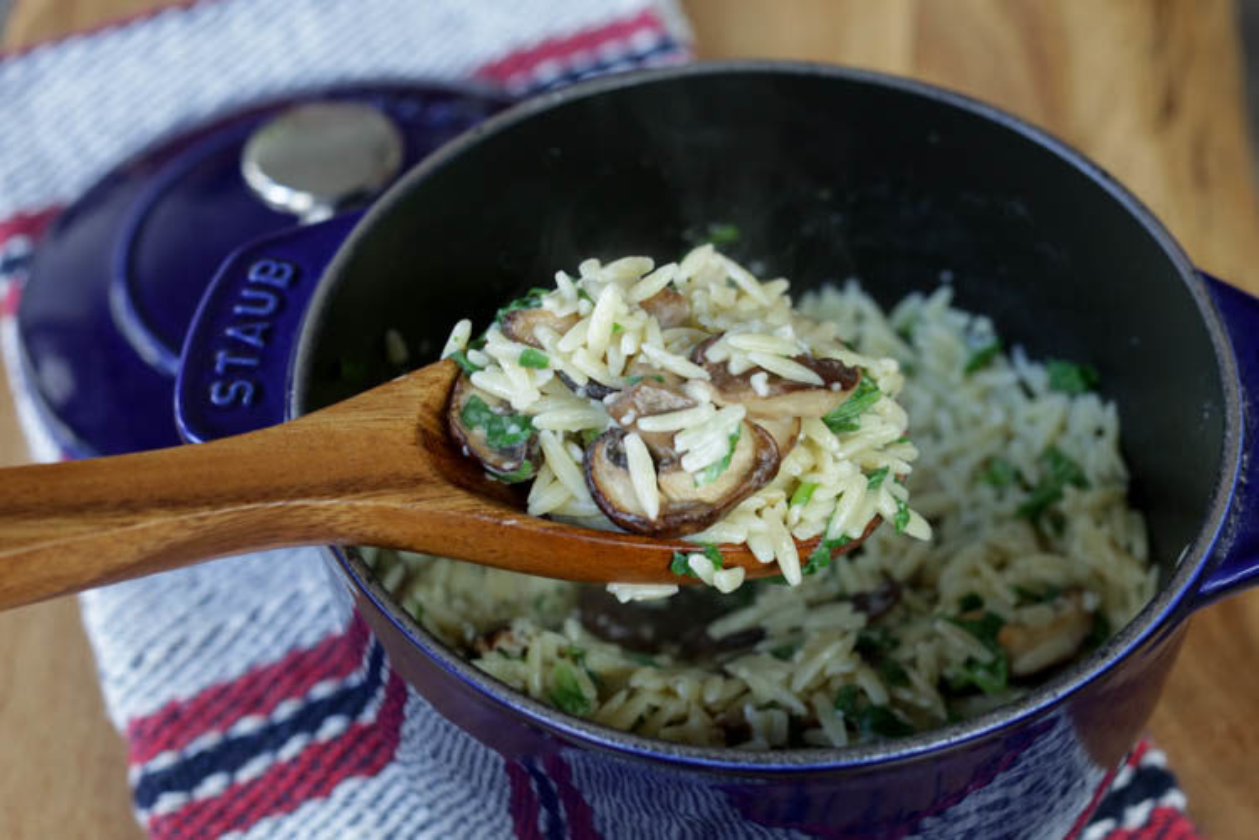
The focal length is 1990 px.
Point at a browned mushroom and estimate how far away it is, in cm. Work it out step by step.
Position in the image: (679, 484)
Opposite edges: (591, 494), (776, 472)
Apparent size = √((776 - 591)² + (494 - 472)²) = 186 px
True size ≈ 4.2 cm
Distance = focal length · true size / apparent size = 1990 · 4.2 / 186 = 44.9 cm
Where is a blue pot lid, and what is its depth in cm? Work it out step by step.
Position in the image: (170, 259)
Opposite edges: (29, 383), (435, 84)
Apparent size = √((435 - 29)² + (383 - 84)²) = 504 px
True size ≈ 15.4 cm
Distance = focal length · true size / apparent size = 1990 · 15.4 / 504 = 60.8 cm
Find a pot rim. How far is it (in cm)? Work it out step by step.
Position in the image: (878, 751)
Opposite edges: (294, 362), (1214, 530)
Apparent size = √((1214 - 294)² + (530 - 362)²) = 935 px
True size ≈ 19.4 cm
Distance = focal length · true size / apparent size = 1990 · 19.4 / 935 = 41.3 cm
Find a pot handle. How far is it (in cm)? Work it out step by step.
Position in the image: (252, 331)
Opposite edges: (192, 442), (343, 214)
Apparent size = √((343 - 192)² + (442 - 214)²) = 273 px
True size ≈ 6.6 cm
Distance = focal length · true size / apparent size = 1990 · 6.6 / 273 = 48.1 cm
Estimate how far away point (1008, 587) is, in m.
0.538
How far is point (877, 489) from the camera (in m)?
0.465
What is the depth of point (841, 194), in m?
0.584
